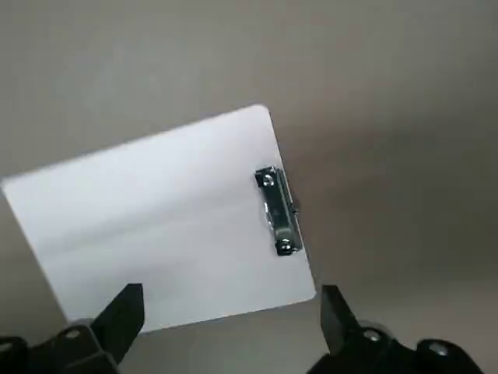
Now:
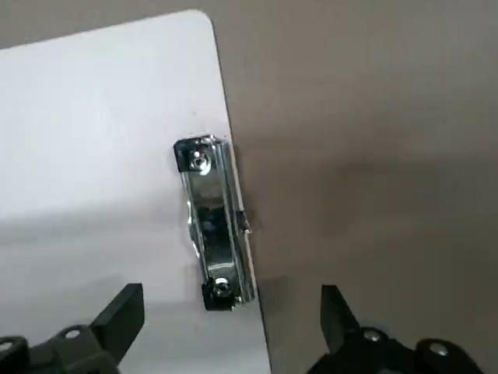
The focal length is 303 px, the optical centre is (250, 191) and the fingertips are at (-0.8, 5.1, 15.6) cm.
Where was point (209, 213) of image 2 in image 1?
[275, 207]
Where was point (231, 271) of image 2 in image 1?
[289, 233]
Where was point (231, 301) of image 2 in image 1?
[290, 250]
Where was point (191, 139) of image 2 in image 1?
[262, 170]
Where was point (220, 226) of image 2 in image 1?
[282, 212]
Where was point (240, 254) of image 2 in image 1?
[293, 224]
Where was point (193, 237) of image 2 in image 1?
[268, 218]
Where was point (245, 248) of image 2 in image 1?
[295, 222]
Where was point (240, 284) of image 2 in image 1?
[294, 240]
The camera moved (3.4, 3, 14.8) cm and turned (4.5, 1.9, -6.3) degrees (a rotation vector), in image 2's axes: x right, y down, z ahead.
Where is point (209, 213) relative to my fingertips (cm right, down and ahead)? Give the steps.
Same point in image 1: (275, 207)
Lens distortion: small
Corrected for the turn = (275, 207) rotated by (-4.5, -1.9, 6.3) degrees = (262, 233)
Shift in x = 262 − 209 = 53 px
Pixels from centre = 262 − 250 = 12 px
Depth = (focal length × move right − pixels from centre × move ahead) ÷ shift = (303 × 3.4 − 12 × 14.8) ÷ 53 = (1030.2 − 177.6) ÷ 53 = 852.6 ÷ 53 = 16.1 cm
Right of the camera = (x − centre x) × depth ÷ focal length = (209 − 250) × 16.1 ÷ 303 = -2.2 cm
Down from the camera = (y − centre y) × depth ÷ focal length = (213 − 191) × 16.1 ÷ 303 = 1.2 cm
From the fingertips = (right, down, depth) − fingertips = (-2.2, 1.2, 16.1) − (-0.8, 5.1, 15.6) = (-1.4, -3.9, 0.5) cm
Between the fingers? no
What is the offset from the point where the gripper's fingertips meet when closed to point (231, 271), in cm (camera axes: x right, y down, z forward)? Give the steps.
Same point in image 1: (289, 233)
Lens distortion: small
Corrected for the turn = (289, 233) rotated by (-4.5, -1.9, 6.3) degrees = (273, 261)
Shift in x = 273 − 231 = 42 px
Pixels from centre = 273 − 250 = 23 px
Depth = (focal length × move right − pixels from centre × move ahead) ÷ shift = (303 × 3.4 − 23 × 14.8) ÷ 42 = (1030.2 − 340.4) ÷ 42 = 689.8 ÷ 42 = 16.4 cm
Right of the camera = (x − centre x) × depth ÷ focal length = (231 − 250) × 16.4 ÷ 303 = -1.0 cm
Down from the camera = (y − centre y) × depth ÷ focal length = (271 − 191) × 16.4 ÷ 303 = 4.3 cm
From the fingertips = (right, down, depth) − fingertips = (-1.0, 4.3, 16.4) − (-0.8, 5.1, 15.6) = (-0.2, -0.8, 0.8) cm
Between the fingers? maybe
